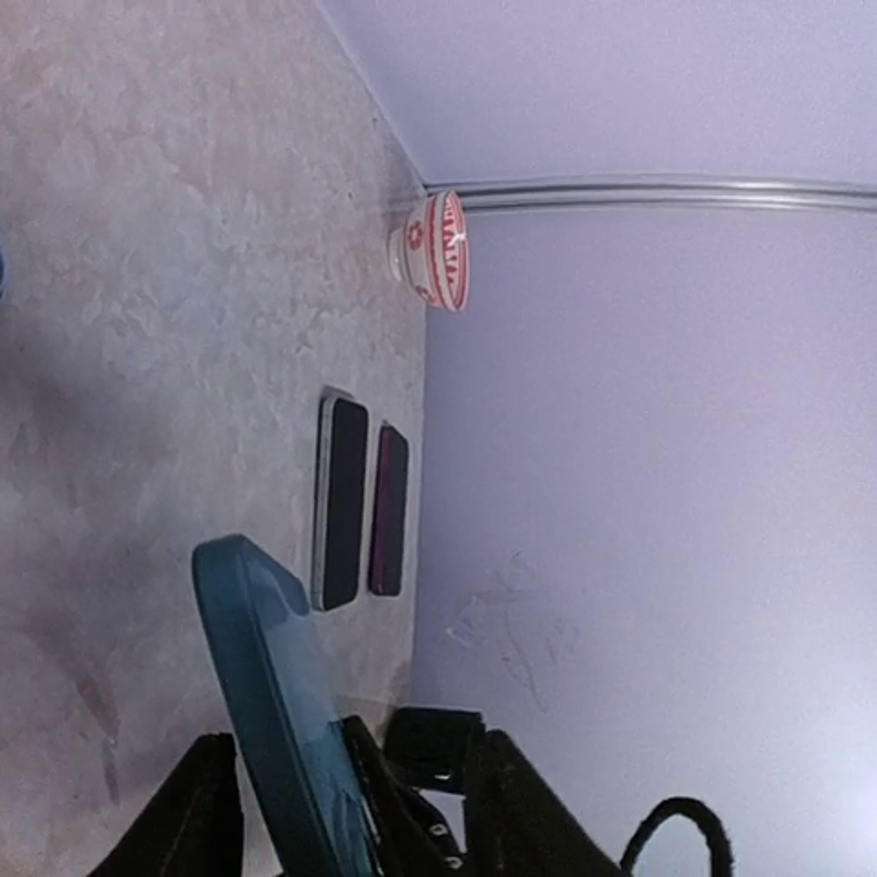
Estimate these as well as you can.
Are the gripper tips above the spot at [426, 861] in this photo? yes
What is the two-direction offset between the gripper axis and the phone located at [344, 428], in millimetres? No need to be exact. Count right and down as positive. [1, 104]
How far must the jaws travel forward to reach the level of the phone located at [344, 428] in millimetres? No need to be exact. 346
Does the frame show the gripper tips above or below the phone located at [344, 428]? below
